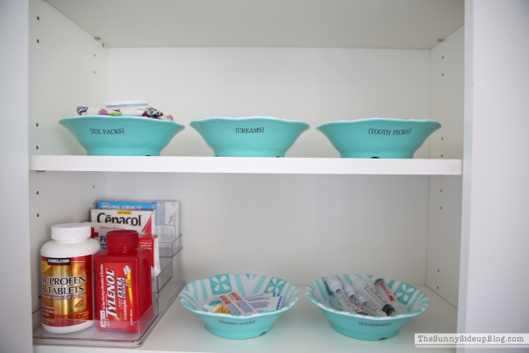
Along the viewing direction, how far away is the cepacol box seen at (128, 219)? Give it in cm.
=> Around 66 cm.
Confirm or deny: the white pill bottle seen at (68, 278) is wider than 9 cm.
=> Nope.
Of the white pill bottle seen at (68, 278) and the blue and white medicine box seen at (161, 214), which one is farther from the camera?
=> The blue and white medicine box.
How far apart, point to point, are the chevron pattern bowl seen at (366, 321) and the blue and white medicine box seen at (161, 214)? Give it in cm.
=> Around 40 cm.
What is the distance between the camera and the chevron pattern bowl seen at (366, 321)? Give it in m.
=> Around 0.50 m.
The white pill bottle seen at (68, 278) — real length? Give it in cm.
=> Around 14 cm.
